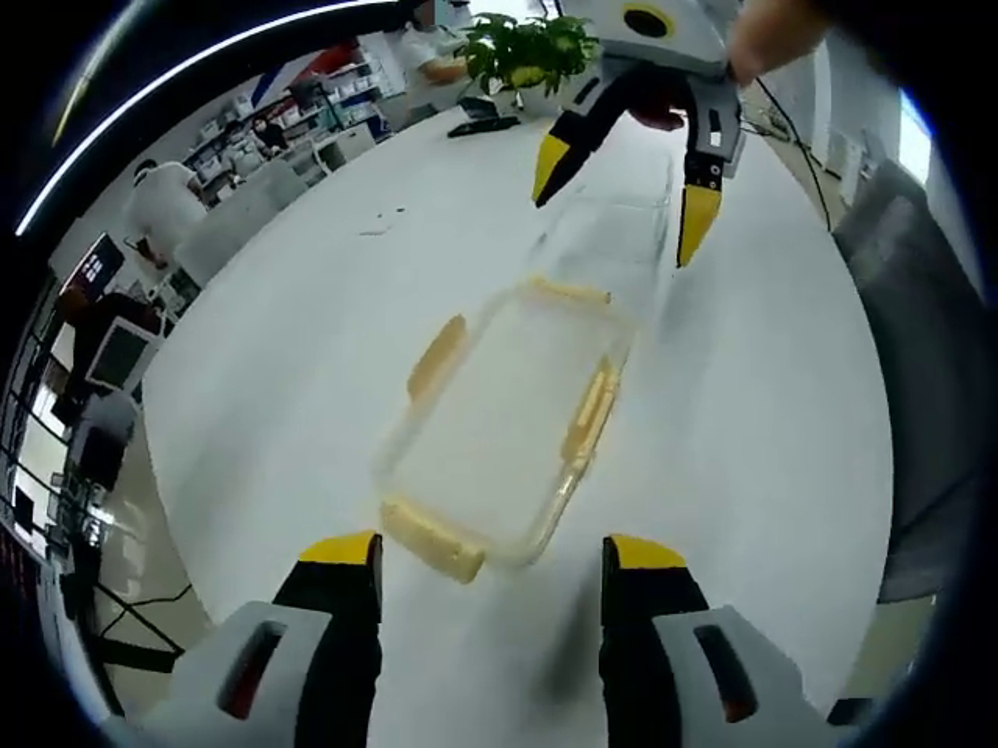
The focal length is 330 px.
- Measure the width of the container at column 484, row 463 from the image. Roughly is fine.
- about 4 inches
